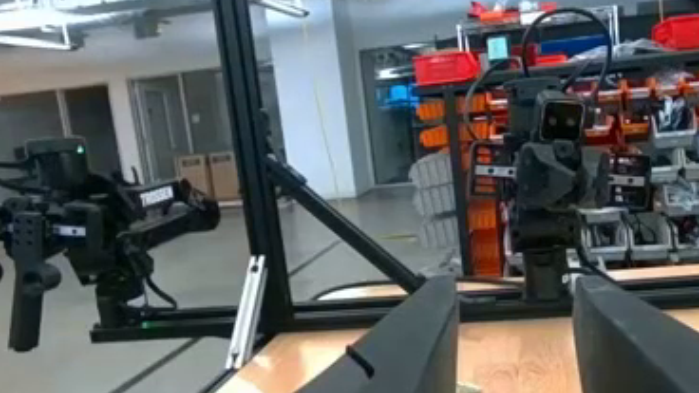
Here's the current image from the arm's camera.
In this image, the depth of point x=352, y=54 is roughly 551 centimeters.
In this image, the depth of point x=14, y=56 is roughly 552 centimeters.
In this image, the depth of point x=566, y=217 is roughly 71 centimeters.
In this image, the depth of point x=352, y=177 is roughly 556 centimeters.
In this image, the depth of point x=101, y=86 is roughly 549 centimeters.
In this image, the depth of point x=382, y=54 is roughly 542 centimeters.
